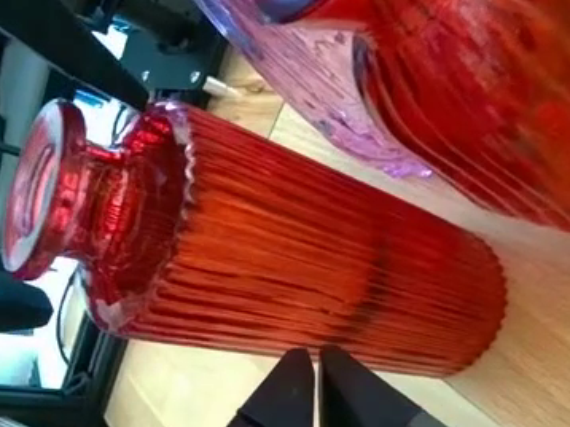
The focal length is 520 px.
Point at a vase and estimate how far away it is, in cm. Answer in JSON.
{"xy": [245, 254], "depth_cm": 11.7}
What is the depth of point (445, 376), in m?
0.185
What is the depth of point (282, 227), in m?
0.121
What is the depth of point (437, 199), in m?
0.205
